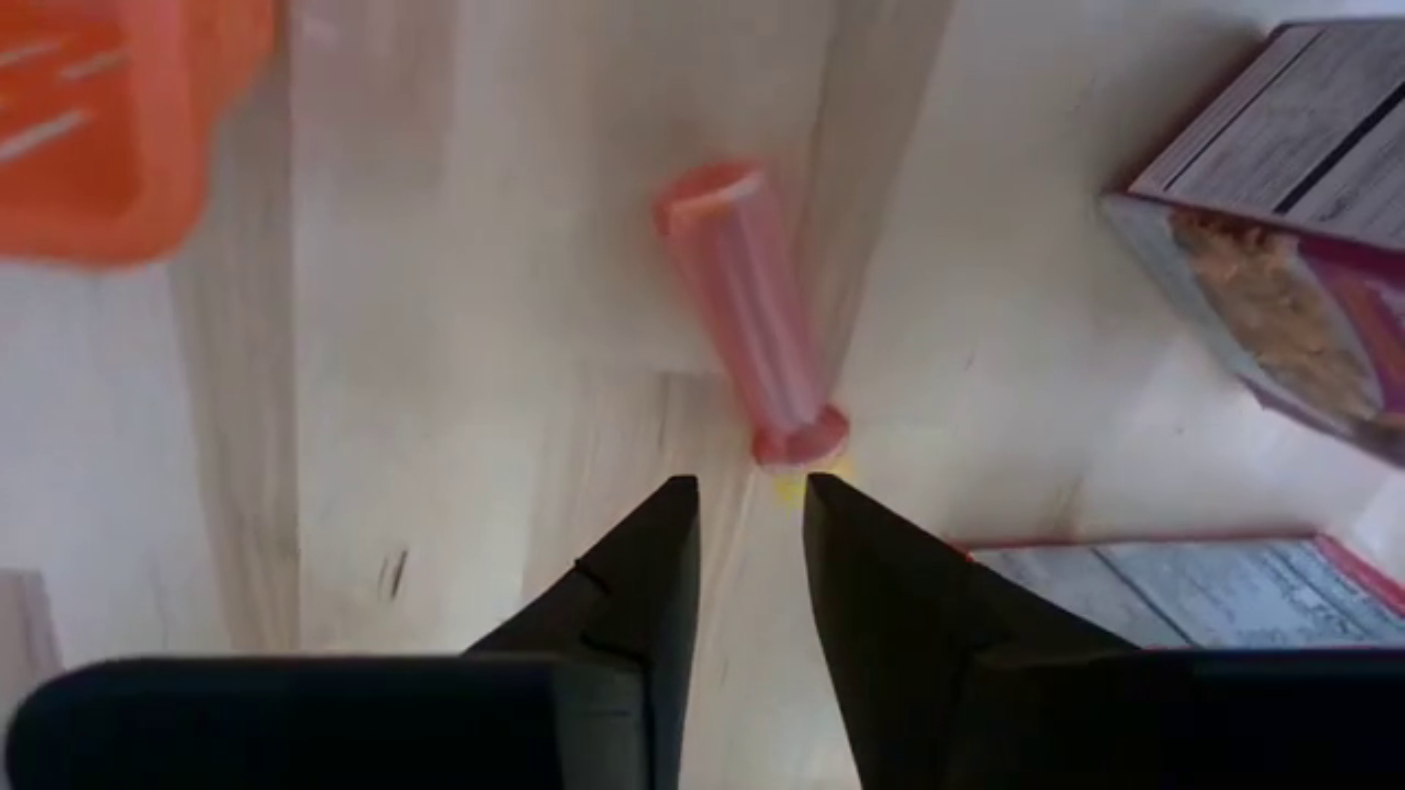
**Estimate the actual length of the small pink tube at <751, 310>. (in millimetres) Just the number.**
62

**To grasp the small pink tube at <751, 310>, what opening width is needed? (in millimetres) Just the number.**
19

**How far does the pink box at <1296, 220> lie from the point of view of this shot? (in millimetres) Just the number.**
105

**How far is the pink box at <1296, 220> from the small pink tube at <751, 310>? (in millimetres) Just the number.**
84

